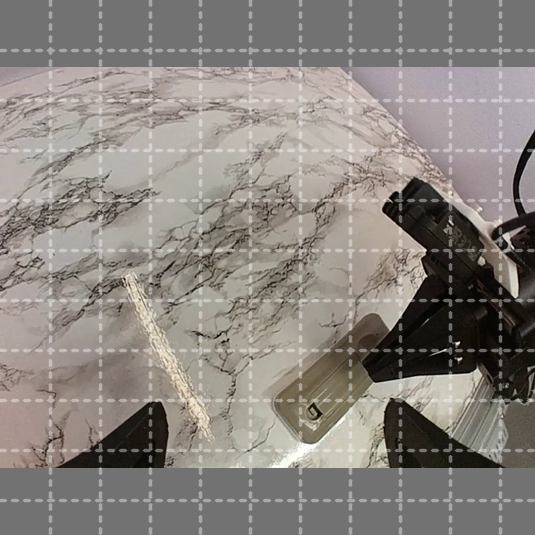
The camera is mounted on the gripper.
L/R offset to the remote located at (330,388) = Right: 4.3 cm
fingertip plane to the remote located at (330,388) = 8.4 cm
